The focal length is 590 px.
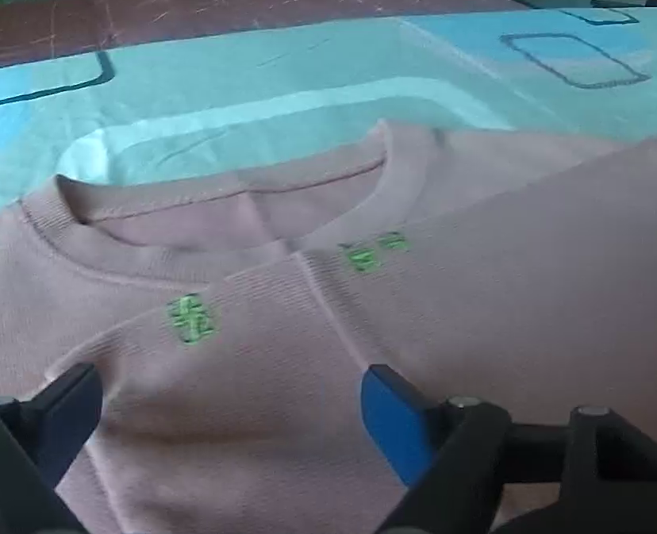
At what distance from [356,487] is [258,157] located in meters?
0.181

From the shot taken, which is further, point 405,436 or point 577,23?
point 577,23

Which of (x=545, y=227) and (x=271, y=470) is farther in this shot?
(x=545, y=227)

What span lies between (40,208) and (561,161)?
26.0 cm

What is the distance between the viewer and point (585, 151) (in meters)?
0.309

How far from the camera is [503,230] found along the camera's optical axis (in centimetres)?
24.8

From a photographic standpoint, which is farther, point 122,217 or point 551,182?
point 551,182

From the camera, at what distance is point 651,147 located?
1.034ft

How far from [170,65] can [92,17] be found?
3.743ft

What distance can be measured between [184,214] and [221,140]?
0.072m

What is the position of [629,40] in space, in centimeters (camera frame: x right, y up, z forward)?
(30.9, 21.6, 50.6)

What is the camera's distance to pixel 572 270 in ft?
0.759

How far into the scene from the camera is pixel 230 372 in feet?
0.590

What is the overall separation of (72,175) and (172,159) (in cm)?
5.1

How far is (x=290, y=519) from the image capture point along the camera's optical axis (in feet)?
0.475

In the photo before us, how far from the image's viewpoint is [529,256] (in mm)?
236

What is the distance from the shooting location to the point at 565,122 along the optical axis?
0.346m

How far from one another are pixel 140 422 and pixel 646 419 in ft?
0.536

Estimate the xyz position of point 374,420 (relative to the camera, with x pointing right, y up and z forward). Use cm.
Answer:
(1.1, -3.6, 13.5)

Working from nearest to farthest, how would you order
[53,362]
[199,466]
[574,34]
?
[199,466], [53,362], [574,34]

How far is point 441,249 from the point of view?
0.237 meters

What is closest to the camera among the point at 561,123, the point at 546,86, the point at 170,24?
the point at 561,123

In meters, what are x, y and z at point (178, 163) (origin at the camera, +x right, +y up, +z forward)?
(-0.073, 0.051, 0.280)
